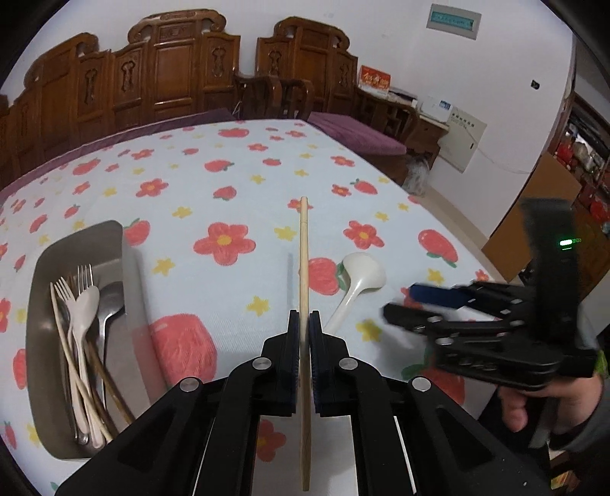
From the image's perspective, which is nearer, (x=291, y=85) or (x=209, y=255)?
(x=209, y=255)

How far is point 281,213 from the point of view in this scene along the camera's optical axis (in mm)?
312

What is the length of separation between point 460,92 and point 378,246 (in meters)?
1.717

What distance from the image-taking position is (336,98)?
49.39 inches

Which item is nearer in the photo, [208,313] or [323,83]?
[208,313]

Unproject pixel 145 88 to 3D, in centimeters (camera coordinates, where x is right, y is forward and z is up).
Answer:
(-78.4, 71.2, 83.9)

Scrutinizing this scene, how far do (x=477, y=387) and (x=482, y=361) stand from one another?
165mm

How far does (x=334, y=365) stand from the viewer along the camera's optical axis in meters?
0.081

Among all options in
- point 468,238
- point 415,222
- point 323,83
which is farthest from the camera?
point 468,238

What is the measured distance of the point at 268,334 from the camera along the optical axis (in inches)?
7.71

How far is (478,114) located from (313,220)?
1.672m

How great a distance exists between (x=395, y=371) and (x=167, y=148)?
55.9 cm

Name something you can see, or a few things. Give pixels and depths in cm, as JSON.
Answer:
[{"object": "chopstick", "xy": [304, 244], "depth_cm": 16.2}]

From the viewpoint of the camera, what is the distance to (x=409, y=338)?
216 mm

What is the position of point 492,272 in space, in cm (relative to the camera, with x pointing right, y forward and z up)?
(129.1, 122.6, -8.9)

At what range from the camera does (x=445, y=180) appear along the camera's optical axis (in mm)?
1486

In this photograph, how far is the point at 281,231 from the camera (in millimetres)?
287

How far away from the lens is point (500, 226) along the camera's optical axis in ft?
3.883
